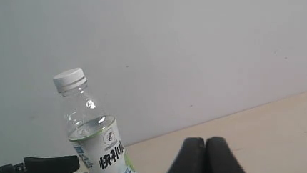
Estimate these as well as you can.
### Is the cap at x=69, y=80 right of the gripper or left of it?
Left.

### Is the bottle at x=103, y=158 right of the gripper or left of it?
Left.

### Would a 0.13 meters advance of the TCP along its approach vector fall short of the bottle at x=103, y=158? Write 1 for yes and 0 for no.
1

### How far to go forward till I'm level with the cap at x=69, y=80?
0.311 meters.

